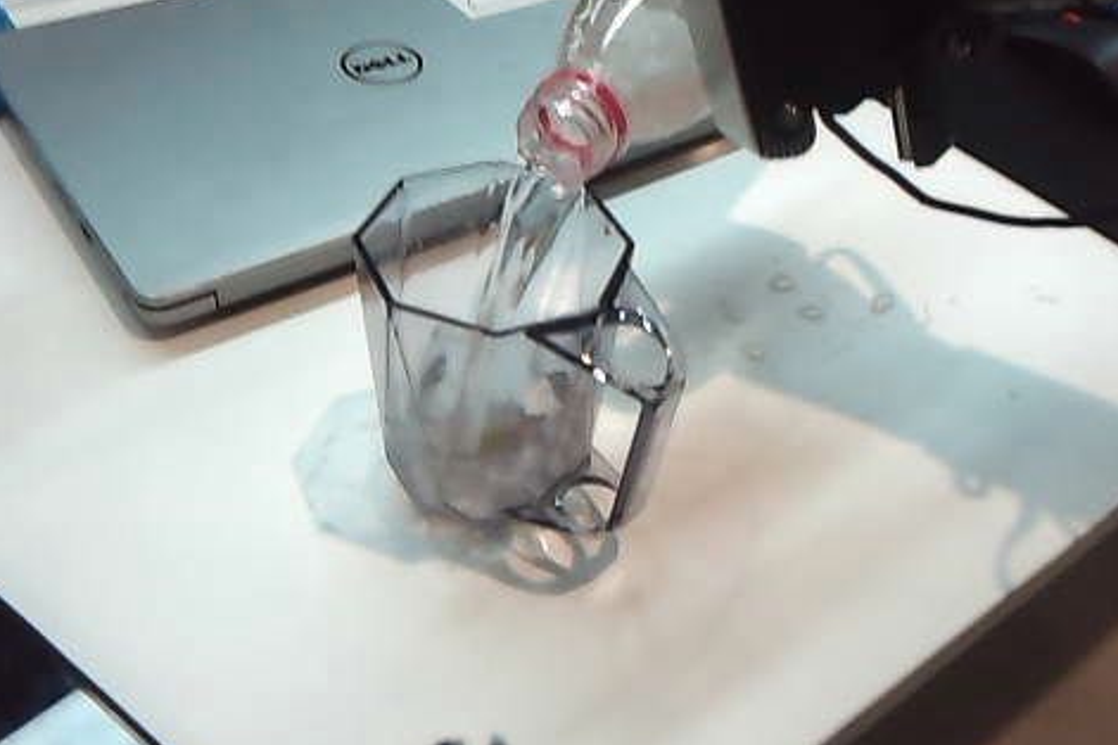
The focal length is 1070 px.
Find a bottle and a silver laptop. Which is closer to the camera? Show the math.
Bottle: at (620, 91), depth ≈ 32.6 cm
Silver laptop: at (219, 131), depth ≈ 48.2 cm
Compare the depths: 32.6 < 48.2
Answer: bottle
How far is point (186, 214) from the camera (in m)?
0.438
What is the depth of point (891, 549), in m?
0.372
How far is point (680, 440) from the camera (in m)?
0.400
